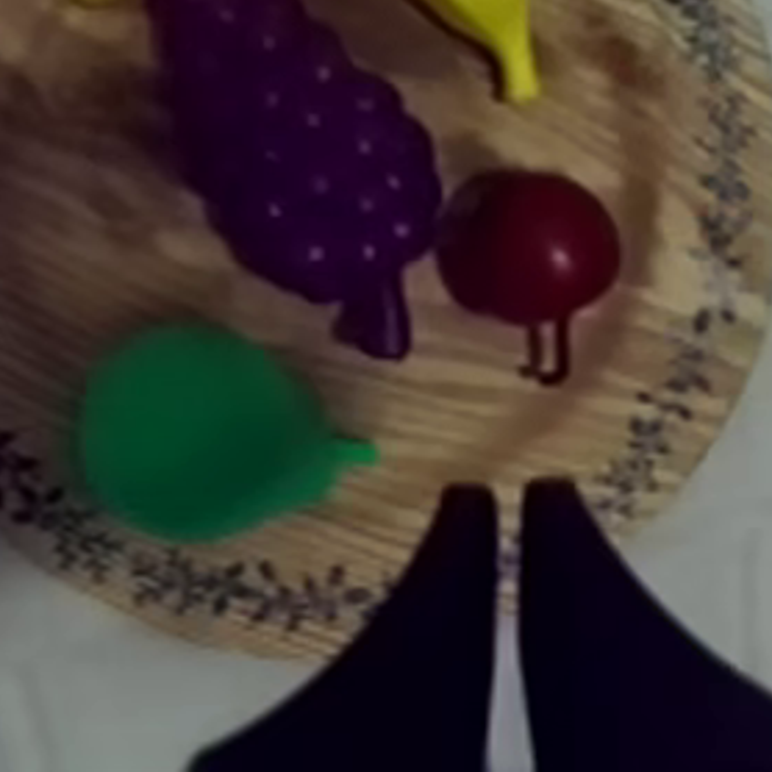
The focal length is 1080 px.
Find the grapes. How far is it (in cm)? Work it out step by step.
Location: (295, 148)
Endpoints: (219, 231), (367, 73)
Apparent size = √((367 - 219)² + (231 - 73)²) = 216 px
Actual size ≈ 6.5 cm
Depth = focal length · actual size / apparent size = 1080 · 6.5 / 216 = 32.5 cm
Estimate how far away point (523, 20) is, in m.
0.353
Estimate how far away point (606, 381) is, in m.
0.376
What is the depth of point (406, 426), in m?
0.367
